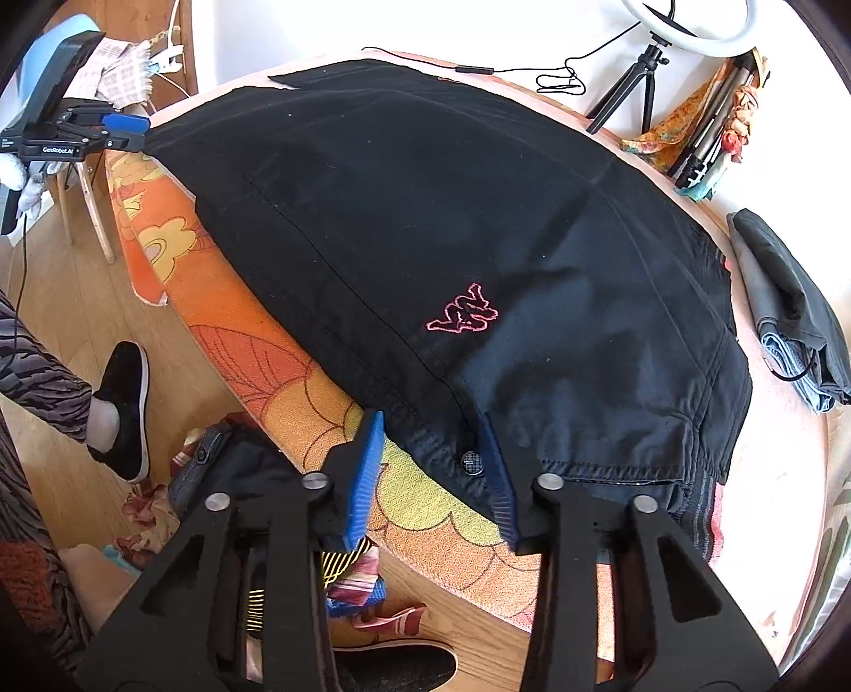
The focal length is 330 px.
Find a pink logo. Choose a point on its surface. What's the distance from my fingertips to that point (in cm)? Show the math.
Where the fingertips would meet: pixel (430, 429), depth ≈ 12.9 cm
Pink logo: pixel (471, 313), depth ≈ 15.7 cm
Ahead = object depth − fingertip depth = 15.7 − 12.9 = 2.8 cm
Right of the fingertips ≈ 2.0 cm
Down from the fingertips ≈ -4.8 cm
Total distance = √(ahead² + right² + down²) = √(2.8² + 2.0² + (-4.8)²) = 5.9 cm
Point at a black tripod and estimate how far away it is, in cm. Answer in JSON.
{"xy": [622, 92], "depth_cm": 33.8}
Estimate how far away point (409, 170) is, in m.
0.195
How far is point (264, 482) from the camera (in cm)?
37.3
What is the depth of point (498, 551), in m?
0.111
